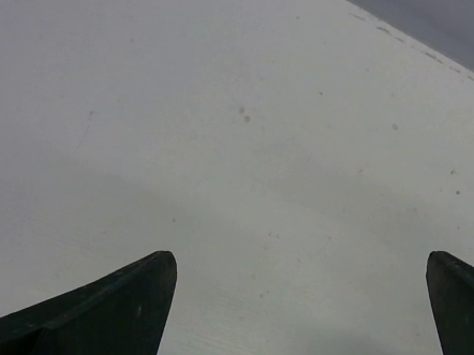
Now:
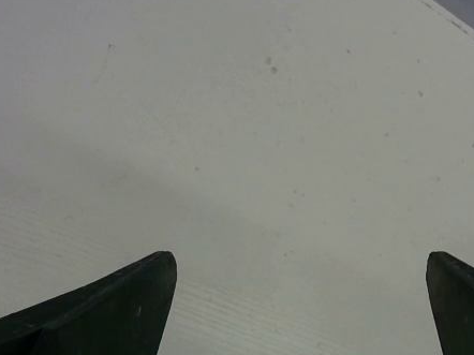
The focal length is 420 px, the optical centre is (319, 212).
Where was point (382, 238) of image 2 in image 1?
[358, 272]
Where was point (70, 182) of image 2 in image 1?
[54, 242]
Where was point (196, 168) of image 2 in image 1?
[172, 219]
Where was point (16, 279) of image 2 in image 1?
hidden
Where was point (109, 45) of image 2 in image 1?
[90, 112]
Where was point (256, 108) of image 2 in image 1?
[230, 157]
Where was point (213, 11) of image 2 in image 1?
[188, 69]
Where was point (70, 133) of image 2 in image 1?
[54, 196]
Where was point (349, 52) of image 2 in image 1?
[321, 93]
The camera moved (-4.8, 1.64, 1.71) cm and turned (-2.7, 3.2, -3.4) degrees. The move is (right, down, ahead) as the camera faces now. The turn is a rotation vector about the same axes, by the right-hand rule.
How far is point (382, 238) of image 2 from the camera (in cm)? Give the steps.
In image 1: (358, 272)
Lens distortion: small
Corrected for the turn = (358, 272) rotated by (2.7, -3.2, 3.4) degrees = (331, 253)
Parallax in x = 331 - 382 = -51 px
Pixels from centre = 331 - 319 = 12 px
Depth = (focal length * move right - pixels from centre * move ahead) / parallax = (420 * (-4.8) - 12 * 1.71) / (-51) = (-2016 - 20.52) / (-51) = -2036.52 / (-51) = 39.9 cm
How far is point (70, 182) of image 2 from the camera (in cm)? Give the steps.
In image 1: (54, 242)
Lens distortion: small
Corrected for the turn = (54, 242) rotated by (2.7, -3.2, 3.4) degrees = (20, 206)
Parallax in x = 20 - 70 = -50 px
Pixels from centre = 20 - 319 = -299 px
Depth = (focal length * move right - pixels from centre * move ahead) / parallax = (420 * (-4.8) - (-299) * 1.71) / (-50) = (-2016 - (-511.29)) / (-50) = -1504.71 / (-50) = 30.1 cm
